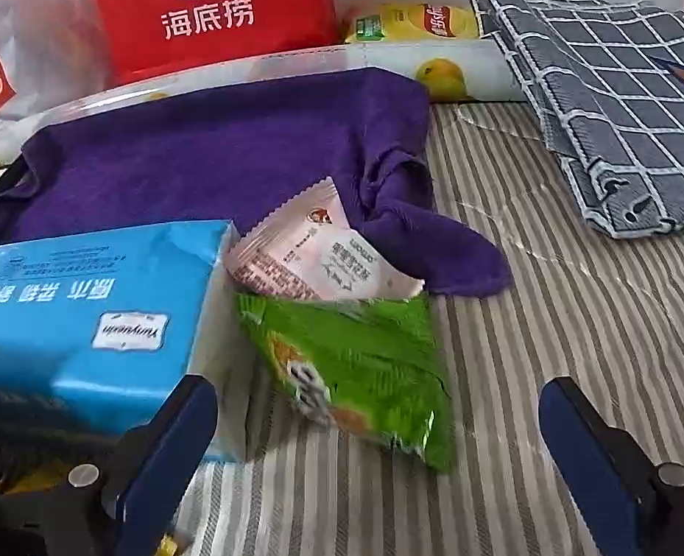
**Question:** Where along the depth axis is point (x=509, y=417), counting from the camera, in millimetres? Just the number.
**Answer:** 164

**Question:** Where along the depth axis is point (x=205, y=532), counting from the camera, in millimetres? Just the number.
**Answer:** 143

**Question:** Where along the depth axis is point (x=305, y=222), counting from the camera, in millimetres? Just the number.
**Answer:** 180

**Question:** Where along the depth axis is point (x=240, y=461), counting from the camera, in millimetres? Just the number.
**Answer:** 161

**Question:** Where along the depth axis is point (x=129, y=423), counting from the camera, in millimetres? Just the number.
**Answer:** 138

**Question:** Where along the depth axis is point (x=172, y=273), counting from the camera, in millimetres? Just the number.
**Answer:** 156

